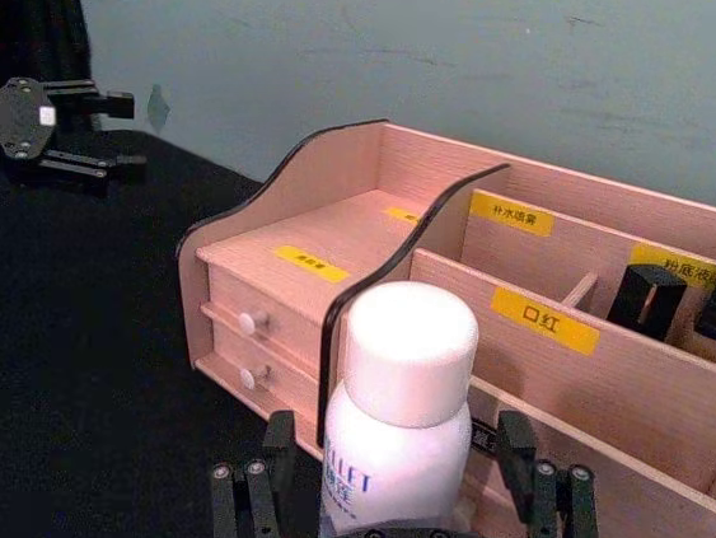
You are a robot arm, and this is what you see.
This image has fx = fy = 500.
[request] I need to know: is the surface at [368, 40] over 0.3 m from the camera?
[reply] Yes.
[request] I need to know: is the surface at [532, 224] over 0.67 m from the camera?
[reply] No.
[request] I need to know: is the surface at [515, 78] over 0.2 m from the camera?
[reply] Yes.
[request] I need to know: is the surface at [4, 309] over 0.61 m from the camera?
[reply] No.
